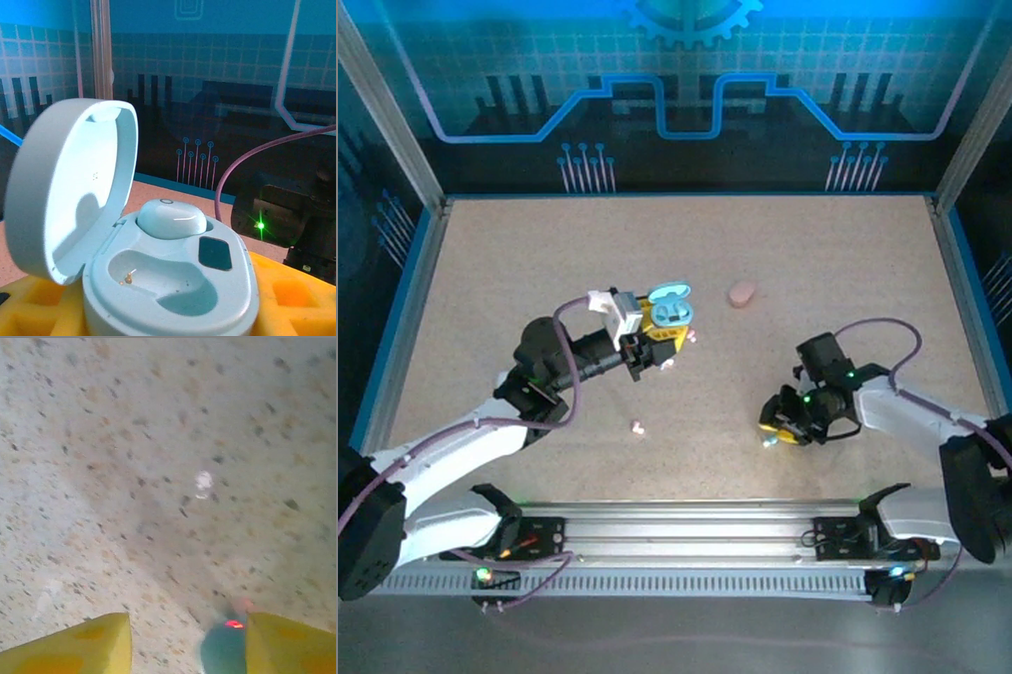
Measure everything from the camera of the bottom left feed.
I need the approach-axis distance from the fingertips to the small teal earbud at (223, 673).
0.8 cm
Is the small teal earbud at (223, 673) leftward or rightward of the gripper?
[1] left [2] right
2
